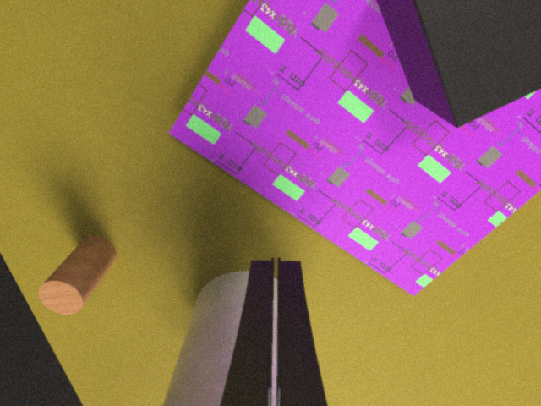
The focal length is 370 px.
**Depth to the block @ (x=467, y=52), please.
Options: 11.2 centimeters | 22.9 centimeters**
11.2 centimeters

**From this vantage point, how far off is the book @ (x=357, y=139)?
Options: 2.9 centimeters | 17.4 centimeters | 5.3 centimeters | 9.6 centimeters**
17.4 centimeters

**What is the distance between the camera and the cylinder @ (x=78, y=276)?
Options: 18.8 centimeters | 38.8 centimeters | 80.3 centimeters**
18.8 centimeters

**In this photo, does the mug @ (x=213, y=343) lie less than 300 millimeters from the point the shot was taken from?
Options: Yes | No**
Yes

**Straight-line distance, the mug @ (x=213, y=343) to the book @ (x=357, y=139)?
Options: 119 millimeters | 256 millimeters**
119 millimeters

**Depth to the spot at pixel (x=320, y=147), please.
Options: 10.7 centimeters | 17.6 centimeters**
17.6 centimeters

